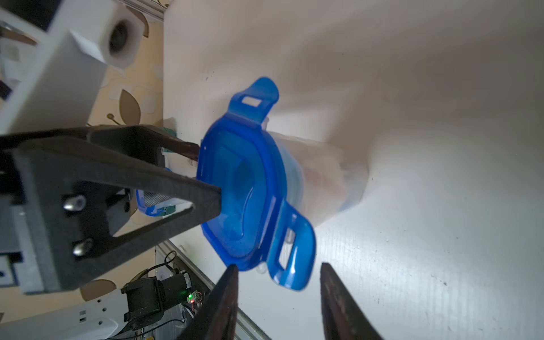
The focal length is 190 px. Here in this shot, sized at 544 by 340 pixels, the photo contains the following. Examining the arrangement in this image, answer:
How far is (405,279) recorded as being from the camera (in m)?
0.177

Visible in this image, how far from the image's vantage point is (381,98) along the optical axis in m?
0.188

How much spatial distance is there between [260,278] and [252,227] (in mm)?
243

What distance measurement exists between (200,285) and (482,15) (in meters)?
0.571

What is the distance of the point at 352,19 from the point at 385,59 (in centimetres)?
6.1

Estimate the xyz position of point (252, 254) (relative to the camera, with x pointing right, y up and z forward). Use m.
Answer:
(-0.013, -0.044, 0.103)

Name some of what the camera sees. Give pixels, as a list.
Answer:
- toiletry kits [318,182]

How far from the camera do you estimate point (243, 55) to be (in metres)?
0.328

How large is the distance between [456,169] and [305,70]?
0.184 meters

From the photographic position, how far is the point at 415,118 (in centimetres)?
17.0

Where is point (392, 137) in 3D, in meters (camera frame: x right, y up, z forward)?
(0.111, 0.026, 0.182)

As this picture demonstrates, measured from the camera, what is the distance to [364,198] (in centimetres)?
20.0

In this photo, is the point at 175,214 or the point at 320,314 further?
the point at 320,314

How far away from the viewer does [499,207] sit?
0.138 metres

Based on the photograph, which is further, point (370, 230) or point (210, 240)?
point (370, 230)

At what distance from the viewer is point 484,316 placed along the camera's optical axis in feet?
0.472

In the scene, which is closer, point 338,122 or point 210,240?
point 210,240

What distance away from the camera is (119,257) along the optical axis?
10.8 centimetres
